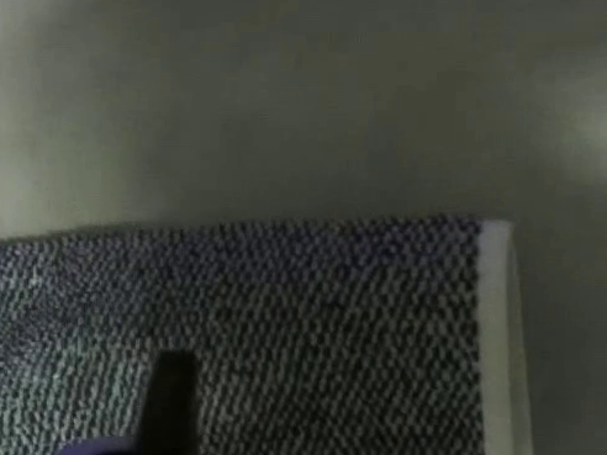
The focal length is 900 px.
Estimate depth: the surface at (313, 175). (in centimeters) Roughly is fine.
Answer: 27 centimeters
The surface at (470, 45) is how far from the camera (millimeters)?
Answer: 265 millimeters
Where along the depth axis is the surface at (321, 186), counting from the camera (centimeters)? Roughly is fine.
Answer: 27 centimeters
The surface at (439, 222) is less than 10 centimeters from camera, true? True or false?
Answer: false
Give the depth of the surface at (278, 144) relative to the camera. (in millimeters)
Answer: 272 millimeters
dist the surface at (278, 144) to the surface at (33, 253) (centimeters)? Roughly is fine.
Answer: 8 centimeters
